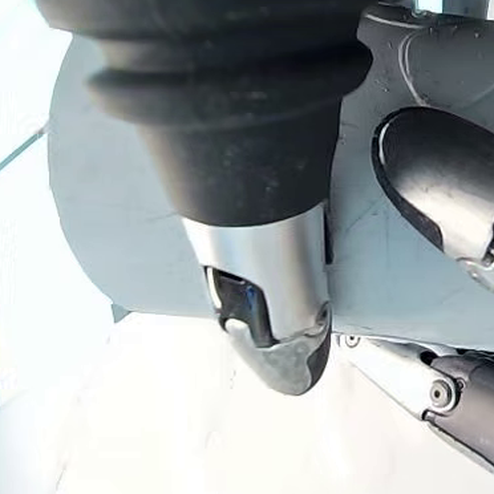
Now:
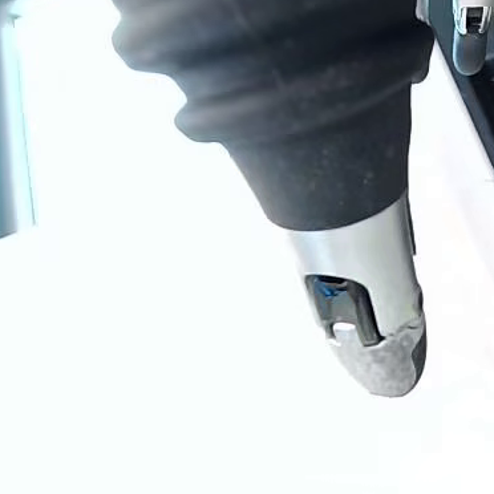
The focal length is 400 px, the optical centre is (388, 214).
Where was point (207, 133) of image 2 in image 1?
on the gripper
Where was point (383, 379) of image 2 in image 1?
on the gripper
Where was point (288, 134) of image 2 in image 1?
on the gripper
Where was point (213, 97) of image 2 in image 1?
on the gripper
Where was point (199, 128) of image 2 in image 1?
on the gripper
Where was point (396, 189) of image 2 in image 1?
on the gripper
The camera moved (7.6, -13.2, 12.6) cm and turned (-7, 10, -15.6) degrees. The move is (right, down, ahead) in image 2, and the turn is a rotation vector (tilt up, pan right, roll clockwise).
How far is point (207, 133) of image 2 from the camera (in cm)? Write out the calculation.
In image 1: it moves with the camera, so can't triangulate
Estimated depth ≈ 6.3 cm
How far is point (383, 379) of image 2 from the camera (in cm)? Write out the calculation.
In image 1: it moves with the camera, so can't triangulate
Estimated depth ≈ 9.6 cm
